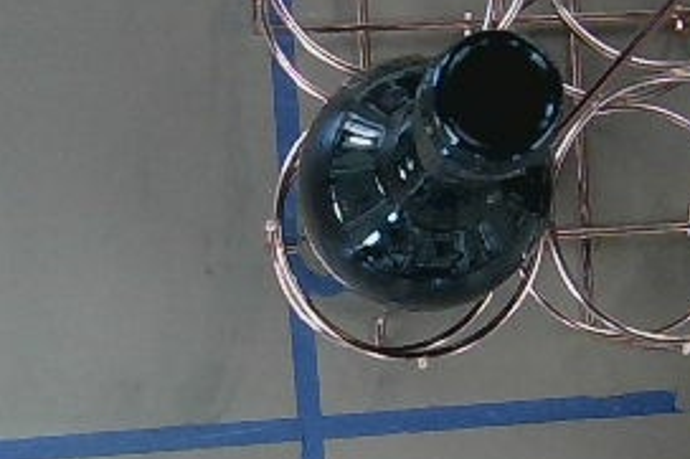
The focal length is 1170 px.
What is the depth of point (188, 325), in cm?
47.8
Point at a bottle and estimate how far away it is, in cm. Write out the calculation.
Position in the image: (419, 214)
Edges: (299, 152), (548, 180)
Span in the image = sqrt((548 - 299)**2 + (180 - 152)**2) = 251 px
True span ~ 7.1 cm
Depth = focal length * true span / span in the image = 1170 * 7.1 / 251 = 33.1 cm
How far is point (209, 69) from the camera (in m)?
0.475
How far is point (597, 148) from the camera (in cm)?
48.3
